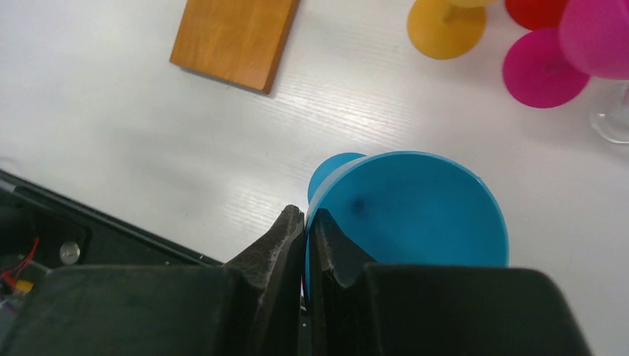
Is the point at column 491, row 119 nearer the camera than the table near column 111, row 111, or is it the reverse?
The point at column 491, row 119.
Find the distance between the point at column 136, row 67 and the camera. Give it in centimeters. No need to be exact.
39 centimetres.
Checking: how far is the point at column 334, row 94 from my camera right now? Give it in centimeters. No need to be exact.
34 centimetres.
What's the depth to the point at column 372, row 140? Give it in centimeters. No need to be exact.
34 centimetres.
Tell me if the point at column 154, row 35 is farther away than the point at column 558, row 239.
Yes.
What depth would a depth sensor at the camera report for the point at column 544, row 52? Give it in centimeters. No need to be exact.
30 centimetres.
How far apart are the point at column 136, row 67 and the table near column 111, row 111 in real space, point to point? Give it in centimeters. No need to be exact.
6 centimetres.
